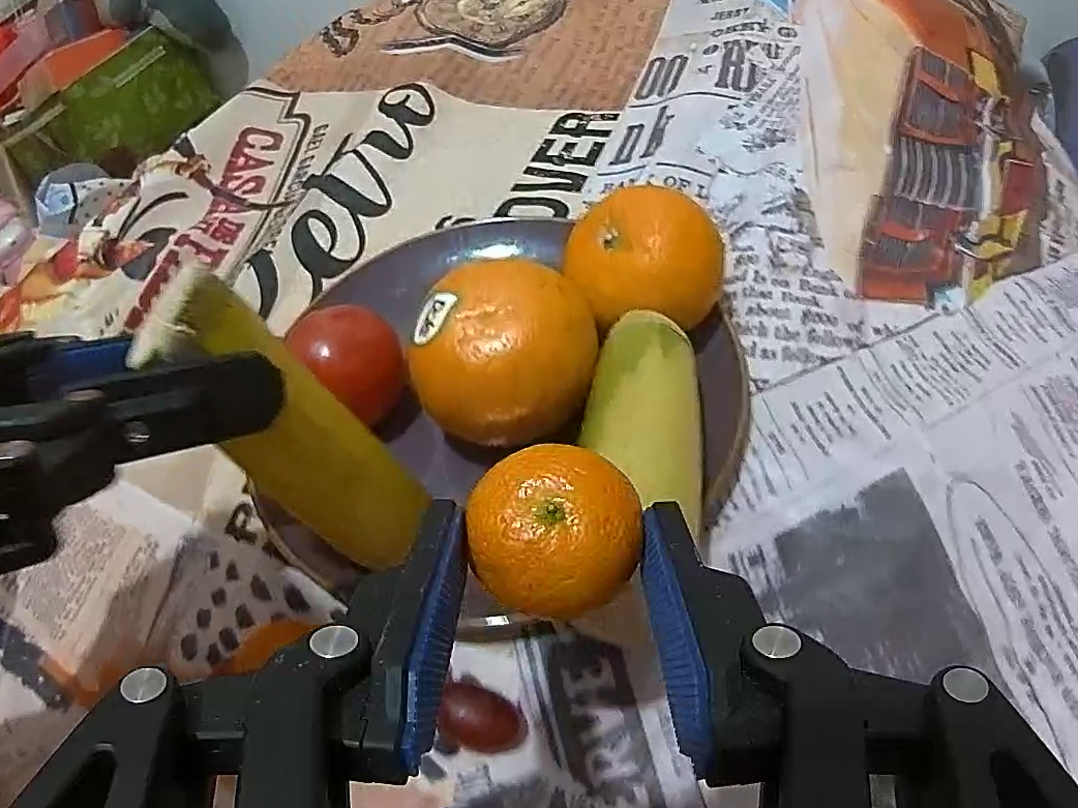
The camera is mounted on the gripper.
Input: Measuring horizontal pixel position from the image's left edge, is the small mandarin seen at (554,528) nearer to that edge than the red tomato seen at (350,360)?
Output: No.
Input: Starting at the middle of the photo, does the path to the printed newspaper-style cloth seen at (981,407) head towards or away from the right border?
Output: Towards.
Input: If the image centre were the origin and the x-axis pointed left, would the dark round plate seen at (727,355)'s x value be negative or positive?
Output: Negative.
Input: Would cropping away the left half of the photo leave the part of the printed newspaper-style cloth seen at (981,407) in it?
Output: Yes.
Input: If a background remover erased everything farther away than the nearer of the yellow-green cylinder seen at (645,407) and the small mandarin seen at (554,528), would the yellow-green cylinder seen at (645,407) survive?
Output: No.
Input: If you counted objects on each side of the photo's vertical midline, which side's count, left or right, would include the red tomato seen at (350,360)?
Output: Left.
